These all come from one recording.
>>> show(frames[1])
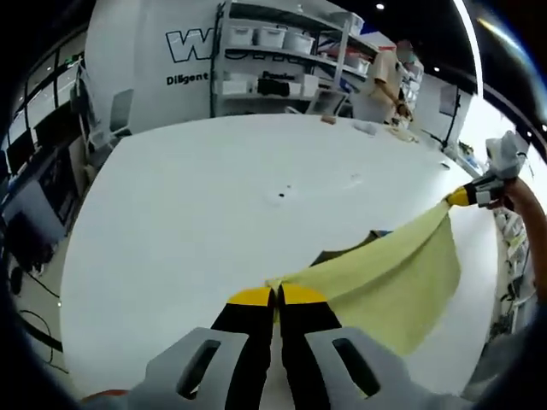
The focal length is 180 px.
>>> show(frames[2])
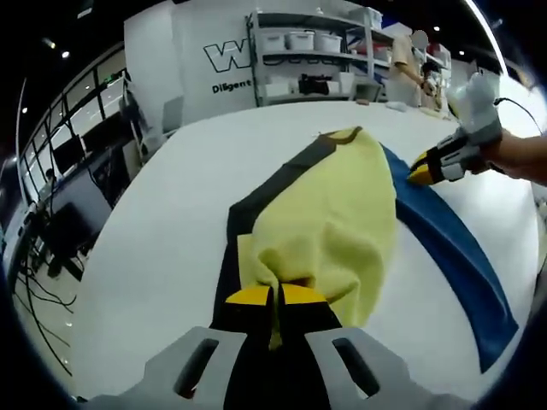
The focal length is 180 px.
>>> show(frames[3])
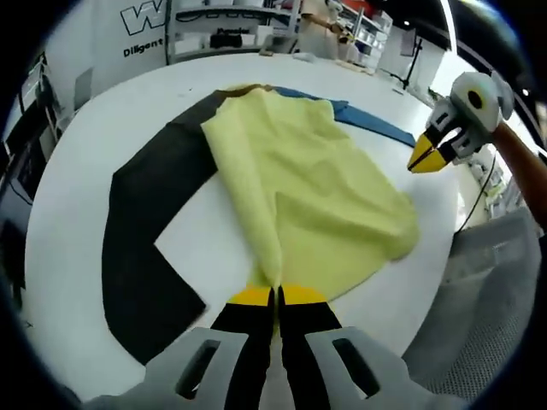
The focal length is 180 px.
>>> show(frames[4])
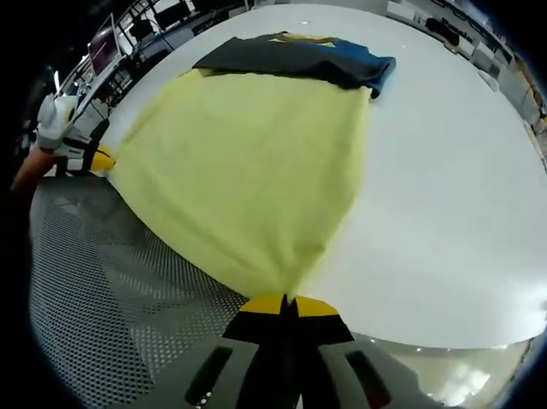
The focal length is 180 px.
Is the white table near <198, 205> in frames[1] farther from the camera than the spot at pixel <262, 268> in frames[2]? yep
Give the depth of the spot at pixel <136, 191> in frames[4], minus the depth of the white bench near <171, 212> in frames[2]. -0.06 meters
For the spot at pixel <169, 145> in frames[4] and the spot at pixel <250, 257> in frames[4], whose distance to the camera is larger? the spot at pixel <169, 145> in frames[4]
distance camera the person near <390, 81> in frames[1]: 1.01 meters
